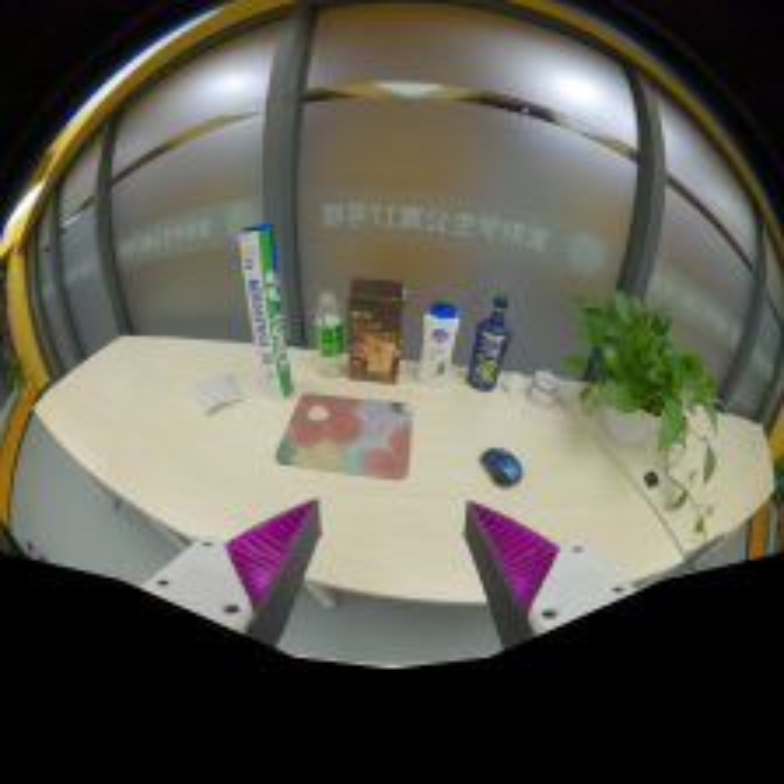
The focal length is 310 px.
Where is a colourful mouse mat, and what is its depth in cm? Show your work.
Position in the image: (344, 432)
Edges: (287, 430), (409, 442)
Size in the image = √((409 - 287)² + (442 - 430)²) = 123 px
True size ≈ 25.3 cm
Distance from the camera = focal length × true size / size in the image = 310 × 25.3 / 123 = 63.8 cm
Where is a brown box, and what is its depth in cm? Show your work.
Position in the image: (376, 327)
Edges: (351, 332), (400, 332)
Size in the image = 400 - 351 = 49 px
True size ≈ 10.8 cm
Distance from the camera = focal length × true size / size in the image = 310 × 10.8 / 49 = 68.3 cm
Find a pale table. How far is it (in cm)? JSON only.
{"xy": [176, 439], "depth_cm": 56.0}
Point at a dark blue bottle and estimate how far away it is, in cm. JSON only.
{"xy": [491, 341], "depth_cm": 65.7}
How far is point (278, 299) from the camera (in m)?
0.56
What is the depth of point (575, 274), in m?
0.69
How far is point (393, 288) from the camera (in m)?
0.60
